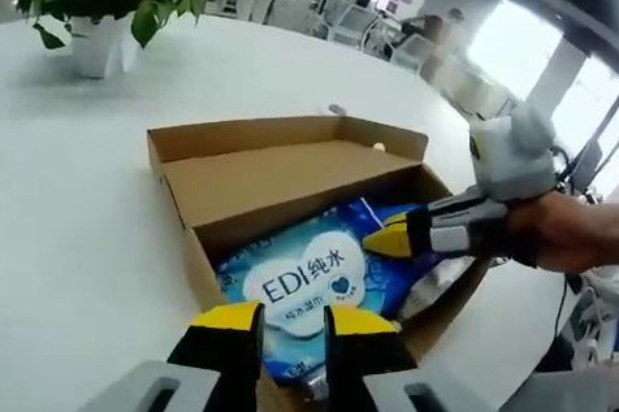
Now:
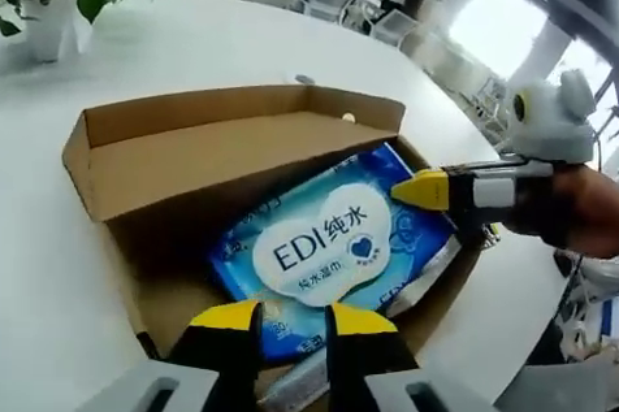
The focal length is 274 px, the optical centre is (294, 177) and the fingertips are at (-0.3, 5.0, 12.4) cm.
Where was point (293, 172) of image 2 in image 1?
[325, 201]
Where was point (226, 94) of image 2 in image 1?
[271, 123]
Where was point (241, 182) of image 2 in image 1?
[282, 207]
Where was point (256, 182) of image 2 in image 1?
[293, 209]
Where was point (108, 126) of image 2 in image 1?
[166, 146]
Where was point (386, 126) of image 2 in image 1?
[412, 155]
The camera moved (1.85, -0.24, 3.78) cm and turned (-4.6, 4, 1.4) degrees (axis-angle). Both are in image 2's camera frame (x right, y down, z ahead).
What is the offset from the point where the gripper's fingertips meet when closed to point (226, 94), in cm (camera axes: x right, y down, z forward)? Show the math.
Same point in image 1: (271, 123)
Lens distortion: too large to triangulate
Depth by eye ≈ 29.4 cm
Right of the camera ≈ -7.7 cm
Down from the camera ≈ -9.5 cm
From the fingertips = (right, down, depth) - fingertips = (-7.7, -9.5, 29.4) - (-0.3, 5.0, 12.4) = (-7.4, -14.5, 17.0) cm
Would the fingertips close on that exact spot? no
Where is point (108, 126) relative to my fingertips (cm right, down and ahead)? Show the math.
Same point in image 1: (166, 146)
Lens distortion: too large to triangulate
Depth by eye ≈ 22.1 cm
Right of the camera ≈ -18.3 cm
Down from the camera ≈ -5.0 cm
From the fingertips = (right, down, depth) - fingertips = (-18.3, -5.0, 22.1) - (-0.3, 5.0, 12.4) = (-18.0, -10.0, 9.7) cm
Would the fingertips close on that exact spot? no
